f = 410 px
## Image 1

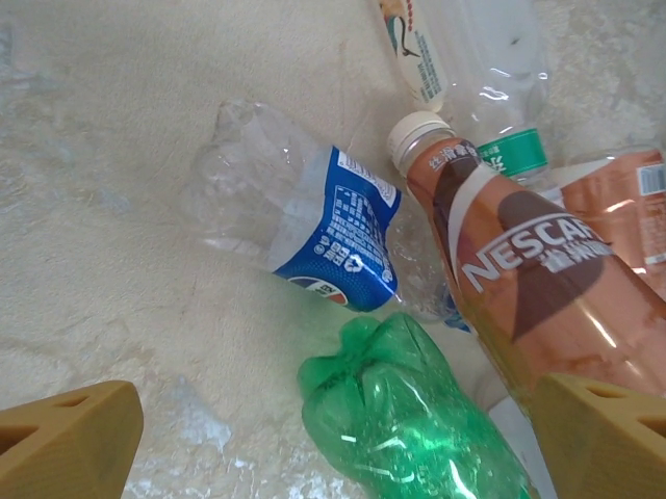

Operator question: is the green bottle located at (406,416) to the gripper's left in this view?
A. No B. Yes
A

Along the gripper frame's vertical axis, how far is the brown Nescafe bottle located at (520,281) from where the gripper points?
Up 0.1 inches.

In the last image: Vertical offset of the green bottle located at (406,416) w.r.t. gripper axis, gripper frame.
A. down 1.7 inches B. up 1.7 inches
A

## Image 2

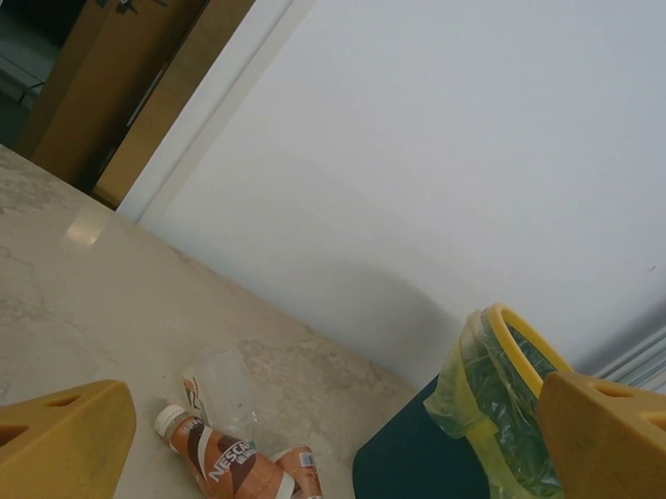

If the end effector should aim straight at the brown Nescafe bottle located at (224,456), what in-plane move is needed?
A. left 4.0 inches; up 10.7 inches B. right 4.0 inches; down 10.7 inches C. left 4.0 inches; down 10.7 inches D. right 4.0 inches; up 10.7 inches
C

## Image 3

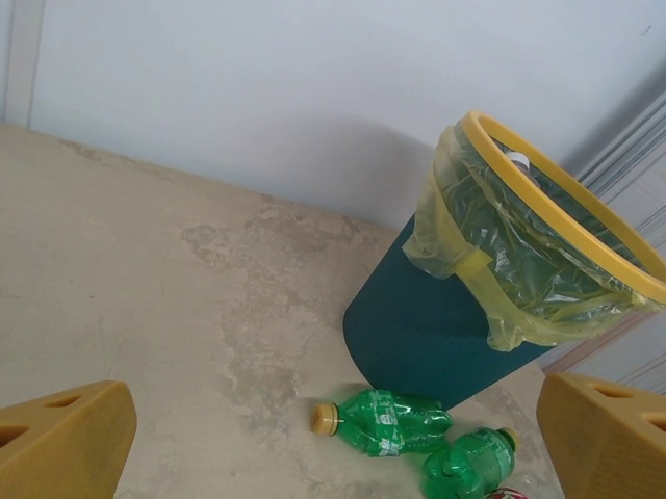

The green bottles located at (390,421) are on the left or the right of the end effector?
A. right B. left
A

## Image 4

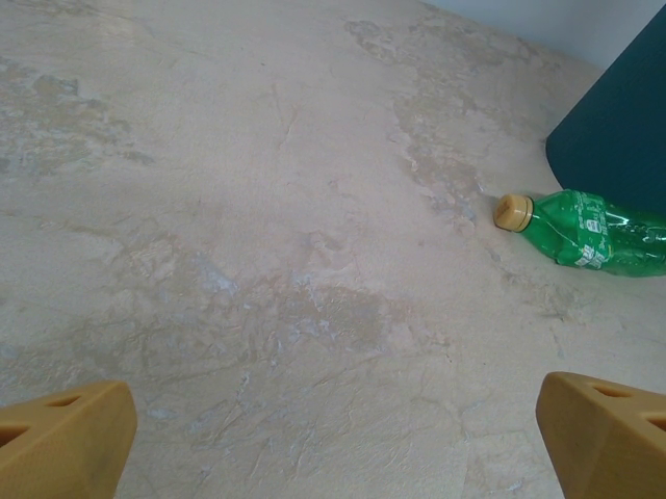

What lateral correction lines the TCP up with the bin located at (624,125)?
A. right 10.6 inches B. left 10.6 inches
A

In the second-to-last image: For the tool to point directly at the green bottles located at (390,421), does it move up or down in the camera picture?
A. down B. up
A

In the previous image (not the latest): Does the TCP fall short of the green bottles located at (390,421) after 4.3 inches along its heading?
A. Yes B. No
A

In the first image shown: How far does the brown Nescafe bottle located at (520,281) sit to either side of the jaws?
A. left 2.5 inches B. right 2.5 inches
B

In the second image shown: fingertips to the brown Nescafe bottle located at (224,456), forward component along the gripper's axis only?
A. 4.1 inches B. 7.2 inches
B

